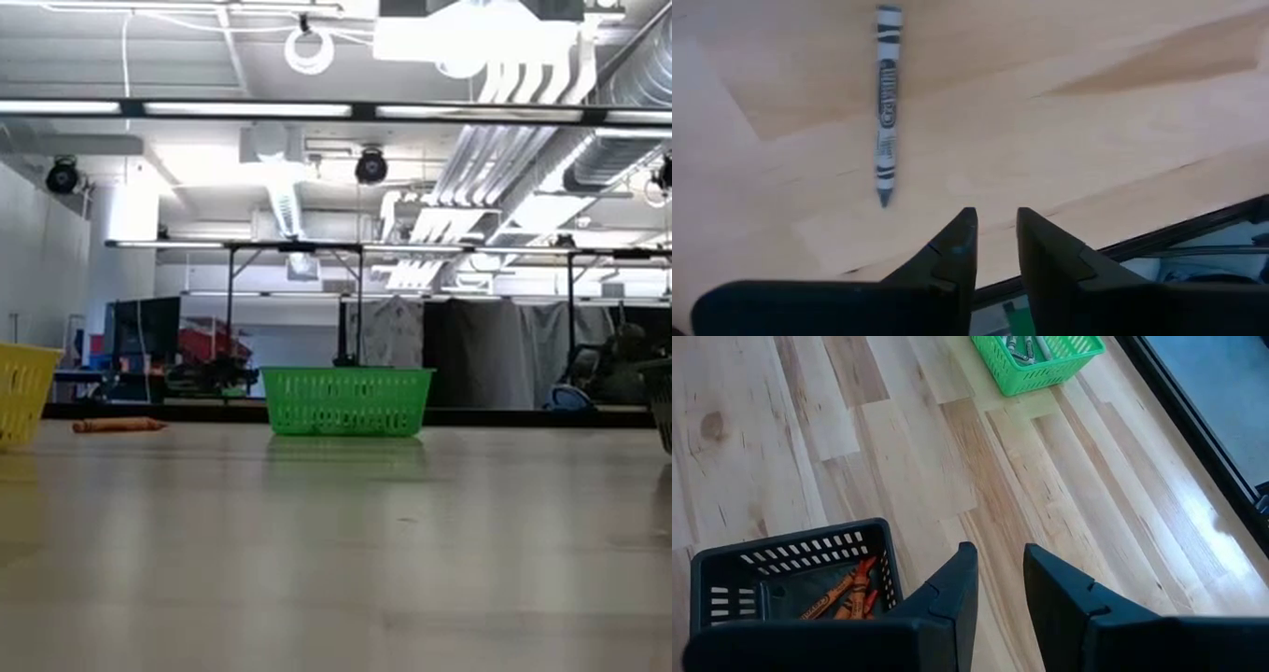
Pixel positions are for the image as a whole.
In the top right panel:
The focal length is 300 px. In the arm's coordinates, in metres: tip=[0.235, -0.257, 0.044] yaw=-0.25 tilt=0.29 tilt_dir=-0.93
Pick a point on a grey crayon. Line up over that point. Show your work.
Grey crayon: at (888, 104)
Spot straight below the gripper: (969, 157)
Offset right in the image ≈ -0.035 m
Offset up in the image ≈ 0.032 m
Image right, in the arm's axes = (cos(yaw), sin(yaw)) = (cos(-0.25), sin(-0.25)) = (0.969, -0.247)
Image up, in the arm's axes = (-sin(yaw), cos(yaw)) = (0.247, 0.969)
Move = offset right × image right + offset up × image up = -0.035 × (0.969, -0.247) + 0.032 × (0.247, 0.969) = (-0.026, 0.040) m
Goal = tip + move = (0.235, -0.257) + (-0.026, 0.040) = (0.209, -0.217) m
Distance to move = √((-0.026)² + 0.040²) = 0.048 m
Lined up before the move (within 0.02 m)? 0.048 ≥ 0.02, so no
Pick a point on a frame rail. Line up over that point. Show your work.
Frame rail: at (1195, 229)
Spot straight below the gripper: (969, 157)
Offset right in the image ≈ 0.166 m
Offset up in the image ≈ -0.075 m
Image right, in the arm's axes = (cos(yaw), sin(yaw)) = (cos(-0.25), sin(-0.25)) = (0.969, -0.247)
Image up, in the arm's axes = (-sin(yaw), cos(yaw)) = (0.247, 0.969)
Move = offset right × image right + offset up × image up = 0.166 × (0.969, -0.247) + (-0.075) × (0.247, 0.969) = (0.142, -0.114) m
Goal = tip + move = (0.235, -0.257) + (0.142, -0.114) = (0.377, -0.371) m
Distance to move = √(0.142² + (-0.114)²) = 0.182 m
Lined up before the move (within 0.02 m)? 0.182 ≥ 0.02, so no
